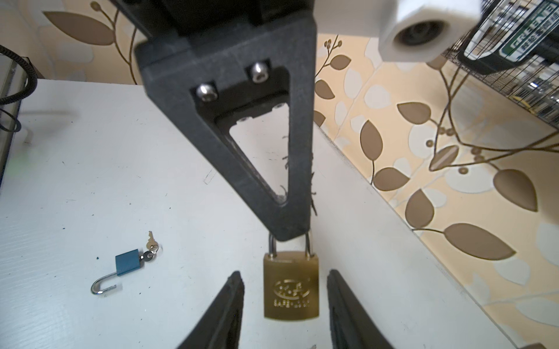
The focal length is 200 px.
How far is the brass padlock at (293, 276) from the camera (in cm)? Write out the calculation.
True size ≈ 2.3 cm
Endpoints: (263, 276), (318, 276)
Size in pixels = 318 − 263 = 55 px
Distance = focal length × true size / size in pixels = 200 × 2.3 / 55 = 8.4 cm
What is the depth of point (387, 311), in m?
0.35
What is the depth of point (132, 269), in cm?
25.7
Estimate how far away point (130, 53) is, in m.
0.52
